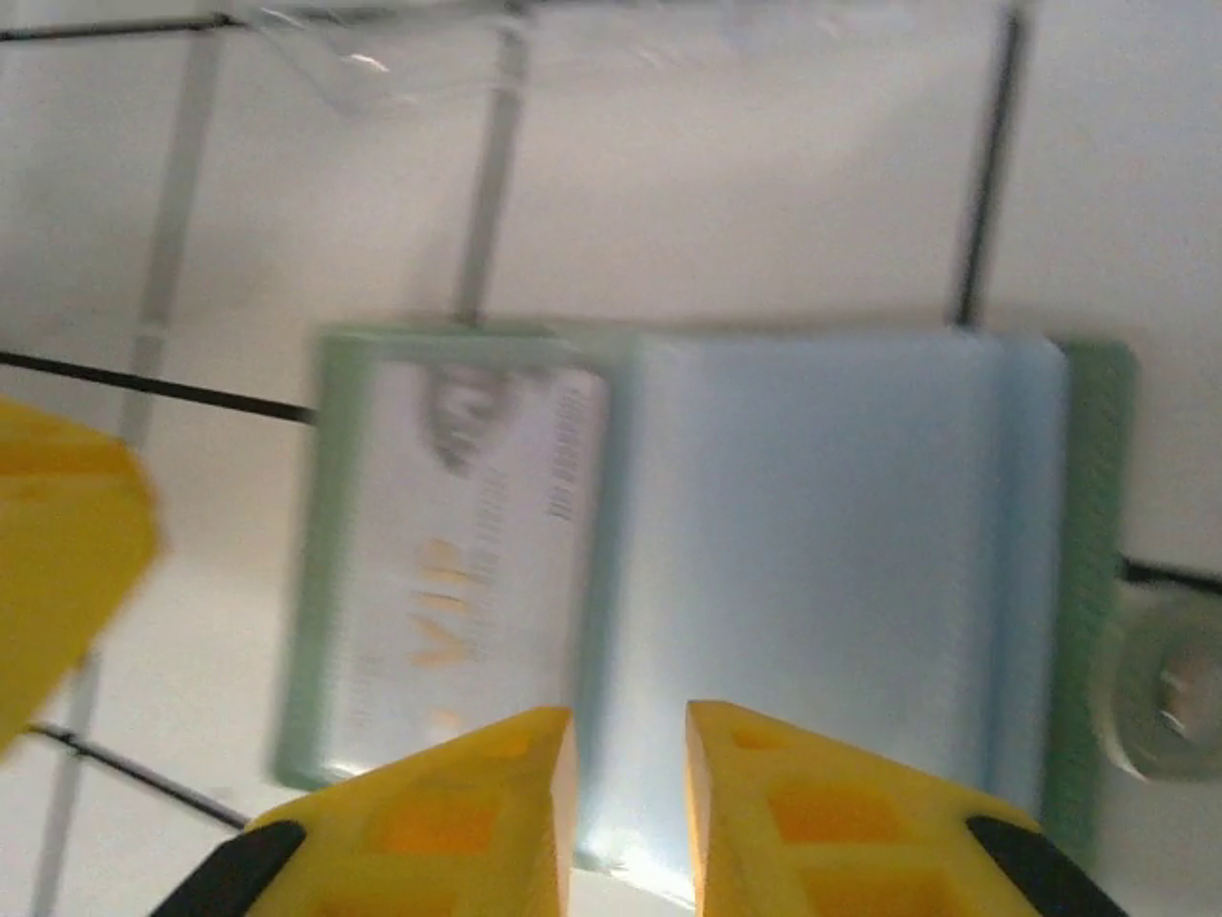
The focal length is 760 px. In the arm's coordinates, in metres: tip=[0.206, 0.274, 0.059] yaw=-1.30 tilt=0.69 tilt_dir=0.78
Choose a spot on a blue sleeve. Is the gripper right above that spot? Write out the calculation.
Blue sleeve: at (821, 574)
Where the gripper would land: (710, 693)
Error right in the image ≈ 0.020 m
Error up in the image ≈ 0.020 m
Image right, in the arm's axes = (cos(yaw), sin(yaw)) = (cos(-1.30), sin(-1.30)) = (0.267, -0.964)
Image up, in the arm's axes = (-sin(yaw), cos(yaw)) = (0.964, 0.267)
Move = error right × image right + error up × image up = 0.020 × (0.267, -0.964) + 0.020 × (0.964, 0.267) = (0.025, -0.014) m
Goal = tip + move = (0.206, 0.274) + (0.025, -0.014) = (0.231, 0.260) m
Length of the move = √(0.025² + (-0.014)²) = 0.029 m
Lined up (within 0.02 m)? 0.029 ≥ 0.02, so no
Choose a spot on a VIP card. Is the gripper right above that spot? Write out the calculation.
VIP card: at (468, 554)
Where the gripper would land: (710, 693)
Error right in the image ≈ -0.049 m
Error up in the image ≈ 0.025 m
Image right, in the arm's axes = (cos(yaw), sin(yaw)) = (cos(-1.30), sin(-1.30)) = (0.267, -0.964)
Image up, in the arm's axes = (-sin(yaw), cos(yaw)) = (0.964, 0.267)
Move = error right × image right + error up × image up = -0.049 × (0.267, -0.964) + 0.025 × (0.964, 0.267) = (0.011, 0.054) m
Goal = tip + move = (0.206, 0.274) + (0.011, 0.054) = (0.217, 0.328) m
Length of the move = √(0.011² + 0.054²) = 0.055 m
Lined up (within 0.02 m)? 0.055 ≥ 0.02, so no
